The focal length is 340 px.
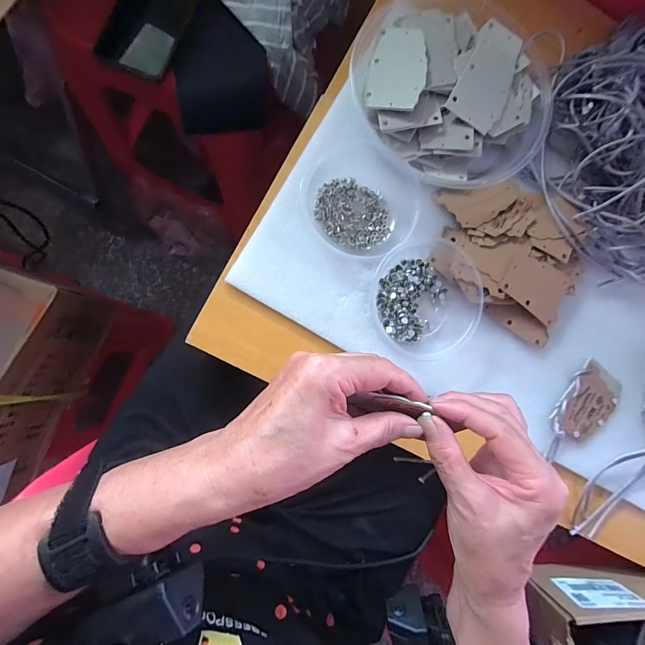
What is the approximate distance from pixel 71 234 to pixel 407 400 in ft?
2.85

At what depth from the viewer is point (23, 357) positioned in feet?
1.28

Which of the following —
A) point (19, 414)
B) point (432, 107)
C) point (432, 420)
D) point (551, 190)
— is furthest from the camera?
point (19, 414)

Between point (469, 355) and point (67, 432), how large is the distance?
61.4 centimetres

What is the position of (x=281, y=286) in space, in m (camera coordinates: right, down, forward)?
(-0.040, -0.036, 0.335)

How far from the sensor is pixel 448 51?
0.33 meters

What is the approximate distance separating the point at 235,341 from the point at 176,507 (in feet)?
0.56

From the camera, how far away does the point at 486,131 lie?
33.2 centimetres

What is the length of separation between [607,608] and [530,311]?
29.7cm

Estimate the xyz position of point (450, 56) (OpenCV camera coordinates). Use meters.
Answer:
(0.127, -0.264, 0.325)

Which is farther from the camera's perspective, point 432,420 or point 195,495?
point 432,420

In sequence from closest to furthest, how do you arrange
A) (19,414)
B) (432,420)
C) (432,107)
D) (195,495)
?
1. (195,495)
2. (432,420)
3. (432,107)
4. (19,414)

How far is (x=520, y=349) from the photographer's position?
1.183 ft

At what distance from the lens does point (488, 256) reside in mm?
342

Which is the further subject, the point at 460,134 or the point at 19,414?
the point at 19,414

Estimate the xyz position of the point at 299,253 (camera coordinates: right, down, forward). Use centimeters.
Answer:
(-2.3, -6.9, 33.7)

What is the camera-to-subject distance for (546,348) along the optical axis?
36.2 centimetres

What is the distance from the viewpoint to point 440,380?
0.35 meters

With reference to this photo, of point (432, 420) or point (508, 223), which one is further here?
point (508, 223)

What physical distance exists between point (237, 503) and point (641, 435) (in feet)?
1.44

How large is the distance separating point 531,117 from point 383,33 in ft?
0.57

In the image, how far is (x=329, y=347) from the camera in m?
0.34

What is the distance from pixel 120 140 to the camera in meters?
0.51
